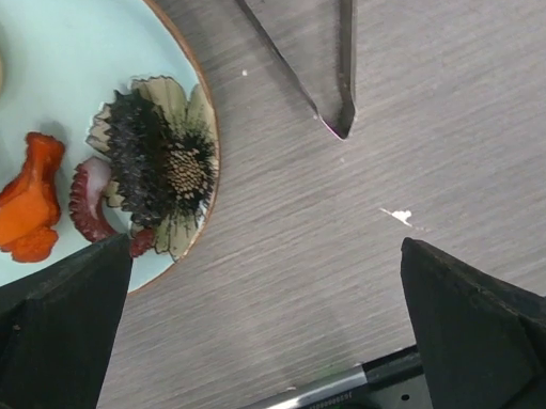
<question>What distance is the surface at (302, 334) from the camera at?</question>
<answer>0.32 m</answer>
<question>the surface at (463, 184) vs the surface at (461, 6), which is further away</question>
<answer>The surface at (463, 184)</answer>
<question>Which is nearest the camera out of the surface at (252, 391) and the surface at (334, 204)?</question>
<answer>The surface at (334, 204)</answer>
